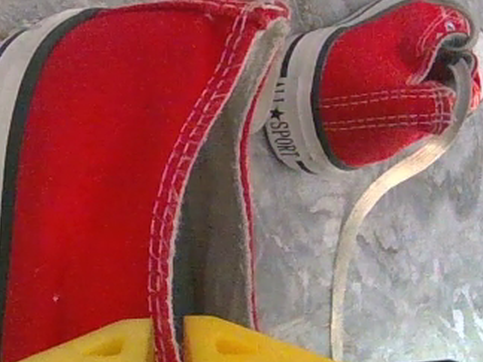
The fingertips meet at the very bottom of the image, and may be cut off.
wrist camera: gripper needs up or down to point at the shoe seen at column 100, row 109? Up
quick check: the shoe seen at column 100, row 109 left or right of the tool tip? Left
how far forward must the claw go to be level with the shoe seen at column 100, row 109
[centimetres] 4.6 centimeters
